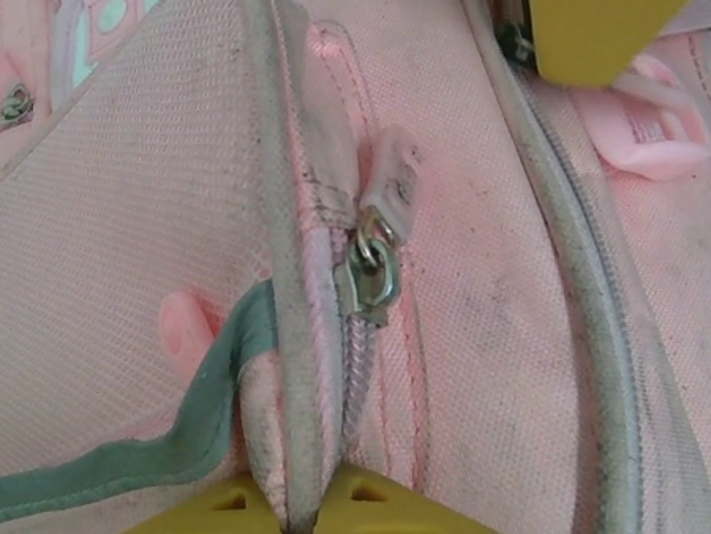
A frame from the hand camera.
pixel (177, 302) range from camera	104 millimetres
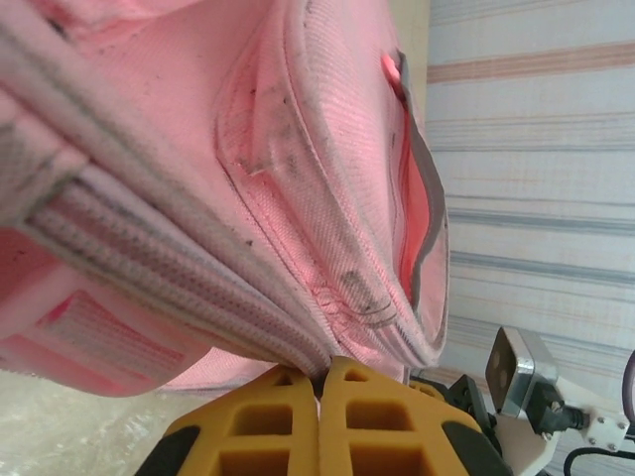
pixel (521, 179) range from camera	582 millimetres
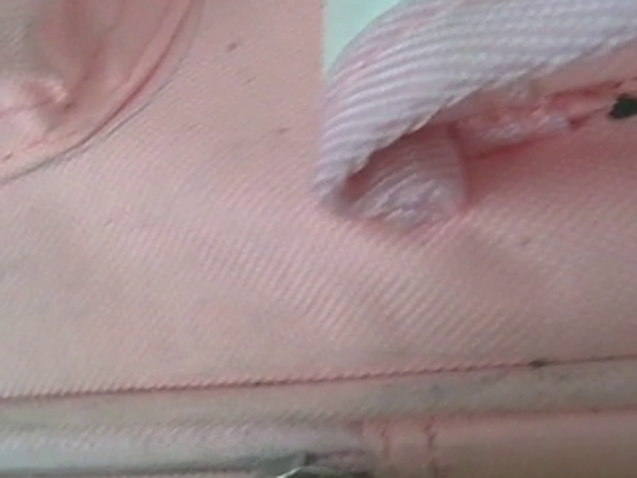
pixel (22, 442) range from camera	112 millimetres
